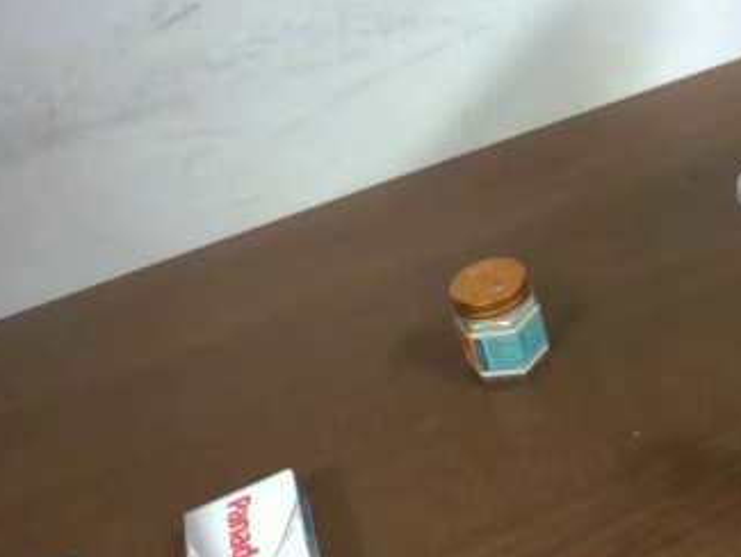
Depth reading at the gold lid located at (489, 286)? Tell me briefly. It's roughly 36.9 cm from the lens.
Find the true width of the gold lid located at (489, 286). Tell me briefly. About 4.0 cm.
